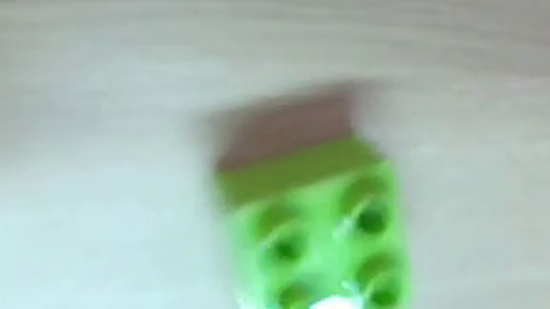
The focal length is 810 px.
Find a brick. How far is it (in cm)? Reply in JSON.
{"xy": [314, 241], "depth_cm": 14.2}
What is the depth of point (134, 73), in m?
0.141
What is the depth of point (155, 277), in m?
0.155
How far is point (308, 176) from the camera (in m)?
0.144
